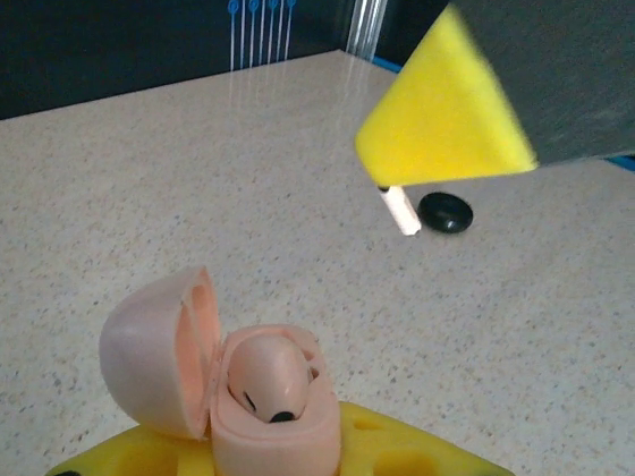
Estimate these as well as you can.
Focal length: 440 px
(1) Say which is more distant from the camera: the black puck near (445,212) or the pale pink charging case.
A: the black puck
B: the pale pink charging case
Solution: A
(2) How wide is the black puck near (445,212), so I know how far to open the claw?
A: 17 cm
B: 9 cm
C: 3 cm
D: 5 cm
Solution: D
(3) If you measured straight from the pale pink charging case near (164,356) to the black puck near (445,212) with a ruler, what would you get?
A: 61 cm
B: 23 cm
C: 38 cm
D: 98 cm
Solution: C
